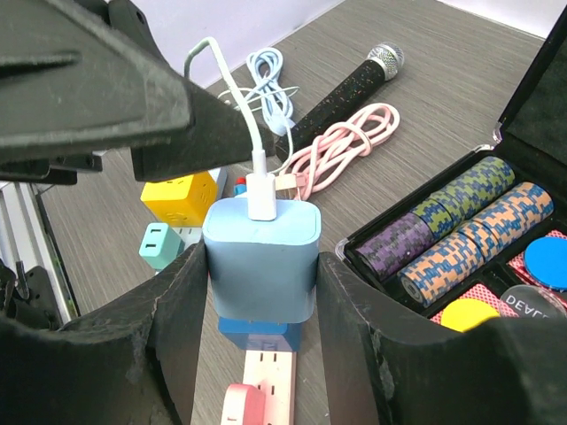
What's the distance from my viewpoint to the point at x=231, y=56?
72.2cm

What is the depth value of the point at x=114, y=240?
50.4cm

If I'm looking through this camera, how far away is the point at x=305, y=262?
13.4cm

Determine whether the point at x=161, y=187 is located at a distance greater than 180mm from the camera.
Yes

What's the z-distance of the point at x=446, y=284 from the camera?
34.1cm

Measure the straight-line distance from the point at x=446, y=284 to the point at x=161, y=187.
30.1cm

